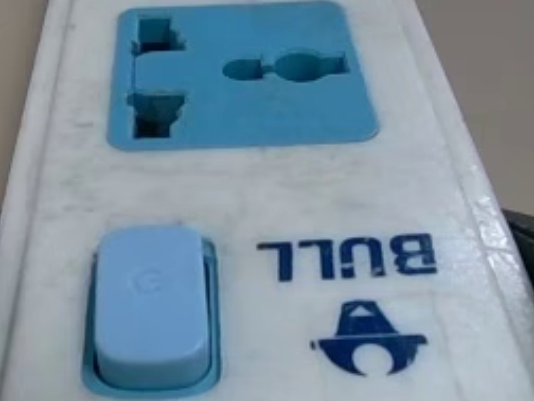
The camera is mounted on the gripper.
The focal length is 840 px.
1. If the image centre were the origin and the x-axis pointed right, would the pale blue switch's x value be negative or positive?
Negative
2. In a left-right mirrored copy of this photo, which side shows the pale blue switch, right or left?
Right
